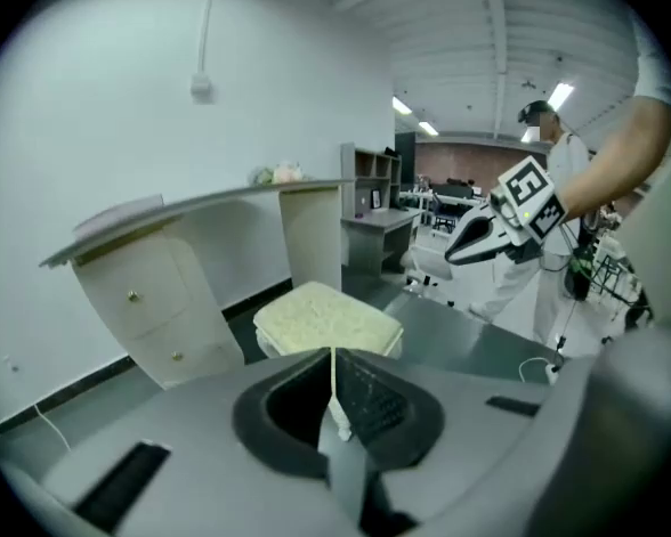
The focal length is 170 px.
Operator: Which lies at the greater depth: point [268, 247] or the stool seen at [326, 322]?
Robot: Between point [268, 247] and the stool seen at [326, 322], the more distant from the lens is point [268, 247].
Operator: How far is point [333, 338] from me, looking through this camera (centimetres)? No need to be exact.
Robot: Relative to the camera, point [333, 338] sits at a depth of 40 cm.
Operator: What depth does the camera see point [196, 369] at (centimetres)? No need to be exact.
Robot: The range from the camera to point [196, 369] is 44 cm.
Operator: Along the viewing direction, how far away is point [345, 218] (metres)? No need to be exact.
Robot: The camera sees point [345, 218] at a depth of 1.44 m.
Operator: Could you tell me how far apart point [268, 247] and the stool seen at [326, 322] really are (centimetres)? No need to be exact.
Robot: In the real scene, point [268, 247] and the stool seen at [326, 322] are separated by 82 cm, point to point.
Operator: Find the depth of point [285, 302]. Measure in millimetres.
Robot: Relative to the camera, point [285, 302] sits at a depth of 503 mm.
